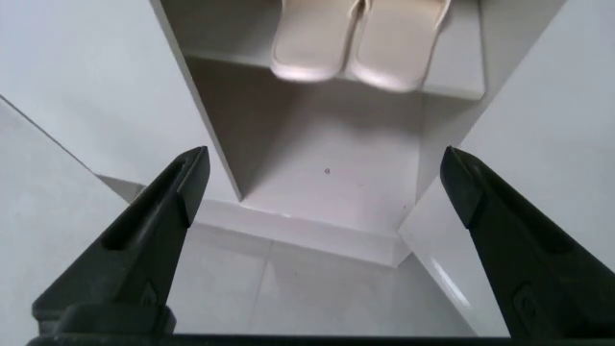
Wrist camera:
* **distance camera to the spot at (430, 45) (cm):** 29.4
* **the spot at (40, 101) depth from viewpoint (cm):** 36.0
* **dist the spot at (430, 106) to the spot at (91, 212) (cm):** 67.7
* **distance from the spot at (40, 101) to the spot at (385, 122) (cm):** 47.3
* **measured depth of the spot at (99, 54) (cm):** 27.2
* **foreground pick, the spot at (91, 212) vs the spot at (430, 106):** spot at (430, 106)
